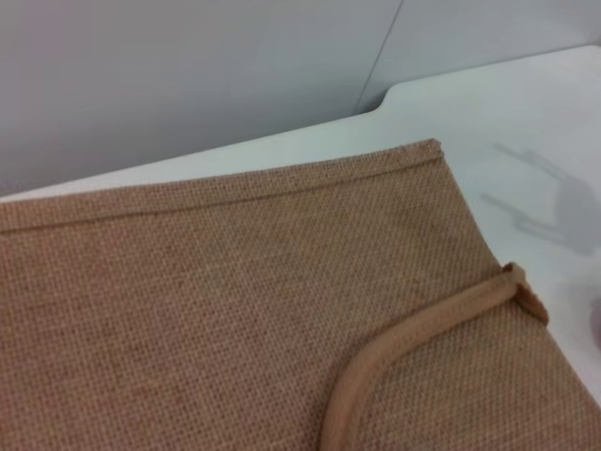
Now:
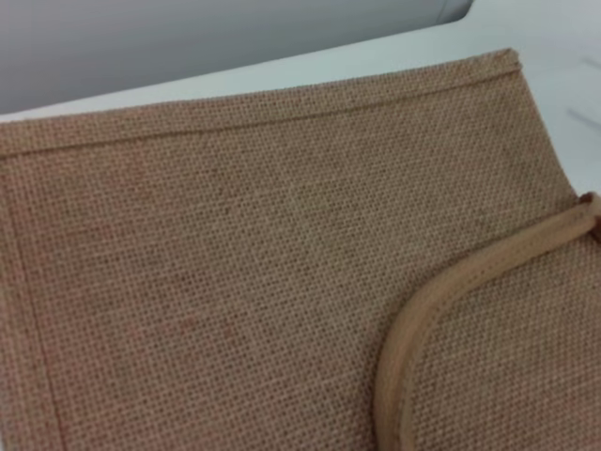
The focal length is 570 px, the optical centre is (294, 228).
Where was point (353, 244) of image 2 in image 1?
[298, 313]
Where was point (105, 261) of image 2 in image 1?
[61, 334]
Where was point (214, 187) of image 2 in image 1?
[168, 263]
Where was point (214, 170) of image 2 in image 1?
[168, 247]
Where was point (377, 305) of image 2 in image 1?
[321, 369]
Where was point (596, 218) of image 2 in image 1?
[517, 285]
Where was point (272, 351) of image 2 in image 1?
[222, 416]
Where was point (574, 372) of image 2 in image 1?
[505, 429]
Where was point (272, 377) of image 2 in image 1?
[222, 441]
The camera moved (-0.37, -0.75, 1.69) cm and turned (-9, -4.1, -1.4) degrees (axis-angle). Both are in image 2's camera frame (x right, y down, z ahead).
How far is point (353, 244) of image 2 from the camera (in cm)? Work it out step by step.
In image 1: (298, 313)
Lens distortion: small
Without the rotation = (298, 313) rotated by (9, 4.1, 1.4) degrees = (338, 223)
Parallax in y = 223 - 244 = -21 px
Pixels from centre = 223 - 228 = -5 px
Depth = (focal length * move down - pixels from centre * move ahead) / parallax = (570 * (-0.75) - (-5) * 1.69) / (-21) = (-427.5 - (-8.45)) / (-21) = -419.05 / (-21) = 20.0 cm
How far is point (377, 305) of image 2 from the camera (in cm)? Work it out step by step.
In image 1: (321, 369)
Lens distortion: small
Without the rotation = (321, 369) rotated by (9, 4.1, 1.4) degrees = (359, 278)
Parallax in y = 278 - 305 = -27 px
Pixels from centre = 278 - 228 = 50 px
Depth = (focal length * move down - pixels from centre * move ahead) / parallax = (570 * (-0.75) - 50 * 1.69) / (-27) = (-427.5 - 84.5) / (-27) = -512 / (-27) = 19.0 cm
